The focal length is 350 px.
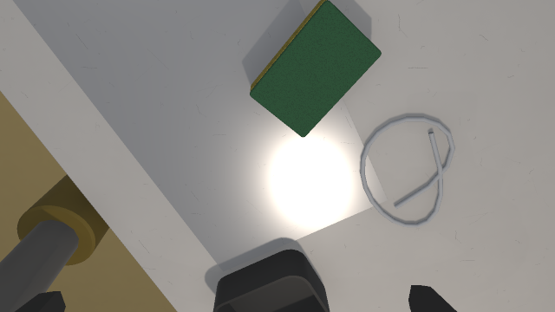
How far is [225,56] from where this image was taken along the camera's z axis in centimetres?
35.4

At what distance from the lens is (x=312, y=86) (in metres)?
0.335

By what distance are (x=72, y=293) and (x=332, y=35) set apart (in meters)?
1.785

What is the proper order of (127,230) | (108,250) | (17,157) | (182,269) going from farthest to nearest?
(108,250) → (17,157) → (182,269) → (127,230)

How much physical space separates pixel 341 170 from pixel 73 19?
0.322 meters

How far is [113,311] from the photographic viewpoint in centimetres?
165.4

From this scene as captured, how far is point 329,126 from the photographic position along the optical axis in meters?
0.391

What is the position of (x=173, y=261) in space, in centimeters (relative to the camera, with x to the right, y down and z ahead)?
(-13.9, 14.1, 46.4)

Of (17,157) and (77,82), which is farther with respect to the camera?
(17,157)

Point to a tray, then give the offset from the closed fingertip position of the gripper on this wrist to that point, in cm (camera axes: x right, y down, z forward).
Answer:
(276, 294), offset (0.8, 16.3, 41.0)

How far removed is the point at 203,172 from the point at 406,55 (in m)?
0.258

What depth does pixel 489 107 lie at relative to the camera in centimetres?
38.9

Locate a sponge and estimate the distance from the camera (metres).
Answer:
(314, 68), 0.328 metres

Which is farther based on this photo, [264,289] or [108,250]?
[108,250]

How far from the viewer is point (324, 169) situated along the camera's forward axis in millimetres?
413

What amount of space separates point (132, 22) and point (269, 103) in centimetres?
15.5

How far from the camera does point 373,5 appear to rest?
0.340m

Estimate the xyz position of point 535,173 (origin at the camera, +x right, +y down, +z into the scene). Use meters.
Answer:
(0.319, 0.022, 0.428)

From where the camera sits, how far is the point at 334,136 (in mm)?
396
